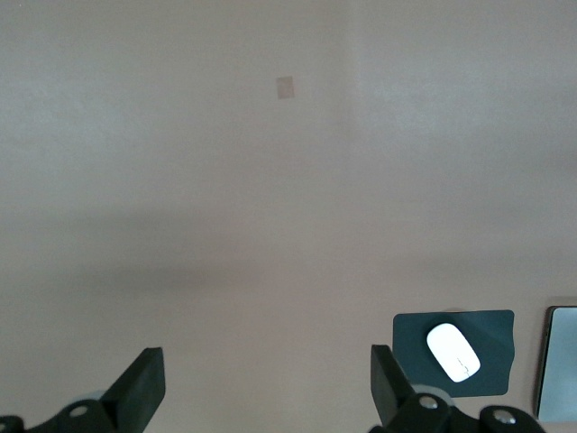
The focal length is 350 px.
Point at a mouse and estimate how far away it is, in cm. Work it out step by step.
Location: (449, 346)
Edge pixels: (438, 361), (467, 341)
Apparent size = sqrt((467 - 438)^2 + (361 - 341)^2) = 35 px
Actual size ≈ 5.7 cm
Depth = focal length * actual size / apparent size = 350 * 5.7 / 35 = 57.0 cm
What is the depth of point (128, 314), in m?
0.556
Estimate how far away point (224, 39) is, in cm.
48.7
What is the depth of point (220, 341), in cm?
57.0
